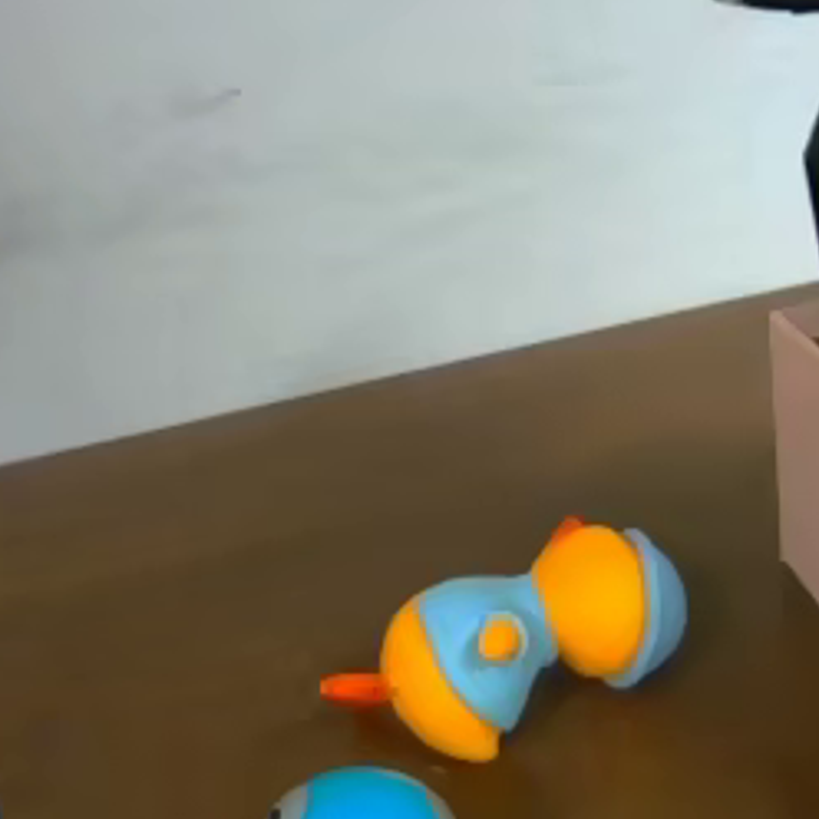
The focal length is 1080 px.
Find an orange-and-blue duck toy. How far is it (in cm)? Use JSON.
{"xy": [586, 615], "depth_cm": 34.6}
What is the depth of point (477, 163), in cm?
58.3
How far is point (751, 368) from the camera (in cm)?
56.4
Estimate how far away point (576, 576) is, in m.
0.351
